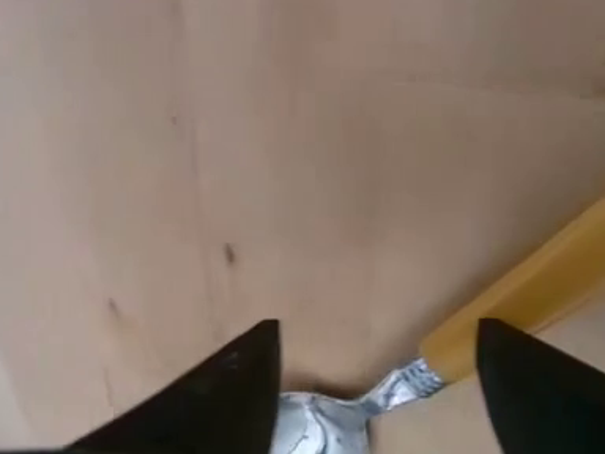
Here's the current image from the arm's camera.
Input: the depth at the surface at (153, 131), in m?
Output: Estimated at 0.131 m.
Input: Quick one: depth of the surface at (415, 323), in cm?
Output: 12.2 cm or so.
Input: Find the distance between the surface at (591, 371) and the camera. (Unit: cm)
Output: Somewhere near 7.3 cm.
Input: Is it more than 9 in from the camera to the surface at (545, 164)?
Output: No.
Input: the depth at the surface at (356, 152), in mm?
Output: Its depth is about 112 mm.
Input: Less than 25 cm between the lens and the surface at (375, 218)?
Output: Yes.
